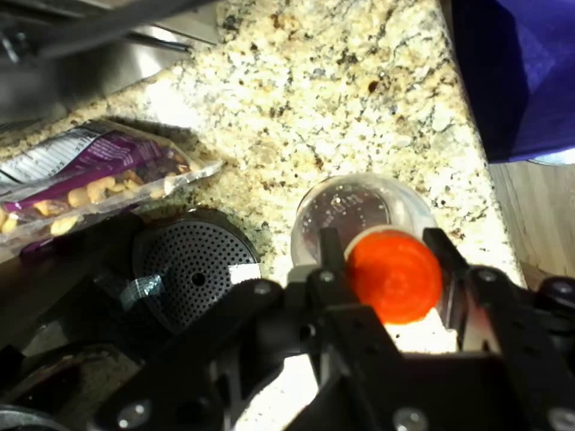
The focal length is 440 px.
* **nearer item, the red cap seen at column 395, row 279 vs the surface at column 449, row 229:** red cap seen at column 395, row 279
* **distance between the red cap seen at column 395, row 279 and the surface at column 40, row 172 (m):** 0.31
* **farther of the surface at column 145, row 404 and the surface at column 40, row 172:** surface at column 40, row 172
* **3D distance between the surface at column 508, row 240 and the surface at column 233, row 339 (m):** 0.38
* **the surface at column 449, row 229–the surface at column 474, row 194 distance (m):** 0.04
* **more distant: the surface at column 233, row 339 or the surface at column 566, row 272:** surface at column 566, row 272
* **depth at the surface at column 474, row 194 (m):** 0.40
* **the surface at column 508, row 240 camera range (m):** 0.41
